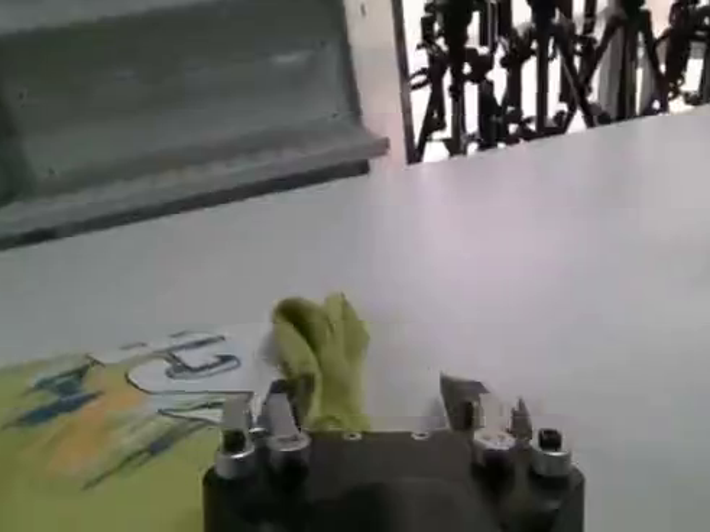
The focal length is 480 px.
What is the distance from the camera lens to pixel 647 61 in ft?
4.411

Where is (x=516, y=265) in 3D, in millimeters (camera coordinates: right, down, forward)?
(116, 0, 344)

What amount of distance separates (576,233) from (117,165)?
123.1 cm

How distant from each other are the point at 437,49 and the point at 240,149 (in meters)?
0.578

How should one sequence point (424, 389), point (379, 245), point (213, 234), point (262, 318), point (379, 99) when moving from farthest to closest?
point (379, 99) > point (213, 234) > point (379, 245) > point (262, 318) > point (424, 389)

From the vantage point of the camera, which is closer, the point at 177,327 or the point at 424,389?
the point at 424,389

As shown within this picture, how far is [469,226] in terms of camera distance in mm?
419

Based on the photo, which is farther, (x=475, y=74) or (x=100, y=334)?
(x=475, y=74)

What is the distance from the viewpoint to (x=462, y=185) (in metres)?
0.519

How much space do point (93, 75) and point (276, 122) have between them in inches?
18.96

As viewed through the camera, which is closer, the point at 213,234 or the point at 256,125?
the point at 213,234

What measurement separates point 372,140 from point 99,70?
0.743 meters

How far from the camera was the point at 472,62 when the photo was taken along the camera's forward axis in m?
1.221

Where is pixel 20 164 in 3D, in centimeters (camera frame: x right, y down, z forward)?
(-87.8, -26.8, 123.4)

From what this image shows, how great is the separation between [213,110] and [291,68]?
245 millimetres

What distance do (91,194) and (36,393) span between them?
0.905 meters

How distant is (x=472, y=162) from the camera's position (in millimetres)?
593

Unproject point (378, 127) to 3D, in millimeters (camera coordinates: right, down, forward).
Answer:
(69, -412, 1433)

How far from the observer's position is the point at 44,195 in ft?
3.649

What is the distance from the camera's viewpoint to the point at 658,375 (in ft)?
0.740

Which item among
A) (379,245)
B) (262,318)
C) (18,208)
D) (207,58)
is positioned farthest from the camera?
(207,58)

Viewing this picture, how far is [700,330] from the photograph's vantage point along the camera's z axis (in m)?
0.251

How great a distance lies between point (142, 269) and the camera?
1.436 feet
